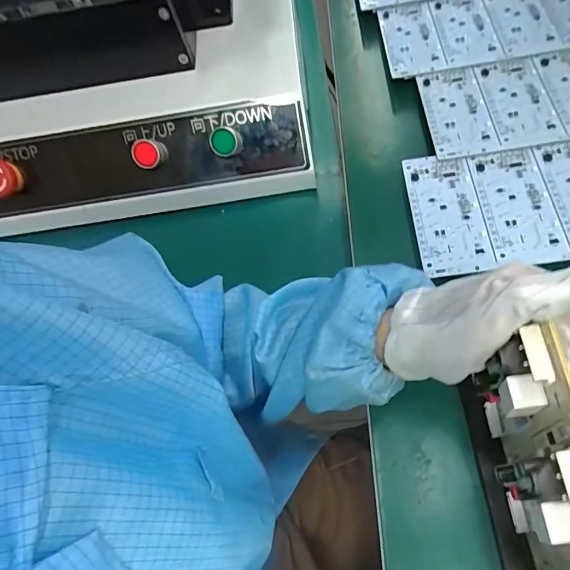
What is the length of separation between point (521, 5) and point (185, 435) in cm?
53.3

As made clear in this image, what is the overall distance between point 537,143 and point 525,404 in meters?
0.275

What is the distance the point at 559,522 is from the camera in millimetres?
161

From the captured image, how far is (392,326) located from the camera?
0.242m

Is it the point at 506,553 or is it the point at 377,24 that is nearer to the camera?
the point at 506,553

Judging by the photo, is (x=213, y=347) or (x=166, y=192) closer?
(x=213, y=347)

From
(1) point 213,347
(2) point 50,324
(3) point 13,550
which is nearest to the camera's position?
(3) point 13,550

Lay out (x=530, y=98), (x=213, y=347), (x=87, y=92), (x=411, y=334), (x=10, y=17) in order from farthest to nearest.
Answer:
(x=87, y=92) > (x=10, y=17) > (x=530, y=98) > (x=213, y=347) > (x=411, y=334)

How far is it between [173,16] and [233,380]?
1.136ft

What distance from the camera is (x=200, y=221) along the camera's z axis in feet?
1.713

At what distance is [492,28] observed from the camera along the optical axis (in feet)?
1.497

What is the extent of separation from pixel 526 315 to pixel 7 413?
0.707ft

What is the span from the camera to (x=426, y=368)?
0.790ft

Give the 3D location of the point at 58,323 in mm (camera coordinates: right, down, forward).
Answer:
(-92, 17, 190)

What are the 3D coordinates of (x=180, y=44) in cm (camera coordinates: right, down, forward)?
(-9.9, -23.3, 46.9)

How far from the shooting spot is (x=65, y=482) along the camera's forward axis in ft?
0.599

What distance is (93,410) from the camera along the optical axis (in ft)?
0.701

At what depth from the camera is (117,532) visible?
7.53 inches

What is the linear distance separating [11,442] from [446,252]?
29.6 centimetres

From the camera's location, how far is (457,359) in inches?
8.62

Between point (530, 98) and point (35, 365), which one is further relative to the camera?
point (530, 98)

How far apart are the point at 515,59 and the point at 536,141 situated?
0.356ft

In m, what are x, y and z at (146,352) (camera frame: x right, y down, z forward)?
(-0.065, 0.034, 0.217)
